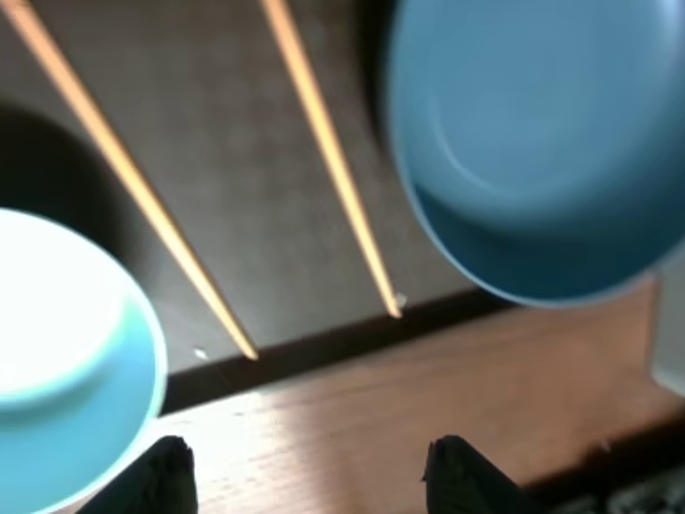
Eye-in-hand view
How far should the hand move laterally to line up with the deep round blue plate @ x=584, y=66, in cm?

13.7cm to the right, more or less.

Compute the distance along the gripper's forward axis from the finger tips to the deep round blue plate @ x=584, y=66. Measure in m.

Estimated 0.226m.

